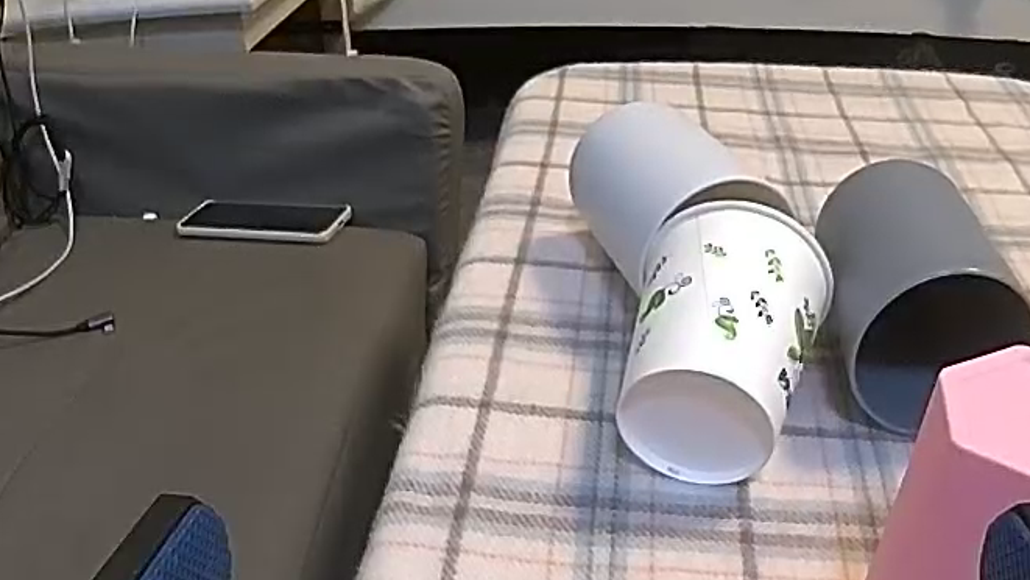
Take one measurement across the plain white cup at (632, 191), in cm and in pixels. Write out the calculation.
Physical size ≈ 6.5 cm
Opposite edges: (584, 219), (718, 141)
Apparent size = √((718 − 584)² + (219 − 141)²) = 155 px
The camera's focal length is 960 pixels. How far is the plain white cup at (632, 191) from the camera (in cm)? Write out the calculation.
Distance from the camera = focal length × physical size ÷ apparent size = 960 × 6.5 ÷ 155 = 40.3 cm
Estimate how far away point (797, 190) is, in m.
0.504
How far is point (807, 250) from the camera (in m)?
0.337
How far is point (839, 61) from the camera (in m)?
1.690
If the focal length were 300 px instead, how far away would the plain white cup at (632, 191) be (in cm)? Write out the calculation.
Distance from the camera = focal length × physical size ÷ apparent size = 300 × 6.5 ÷ 155 = 12.6 cm
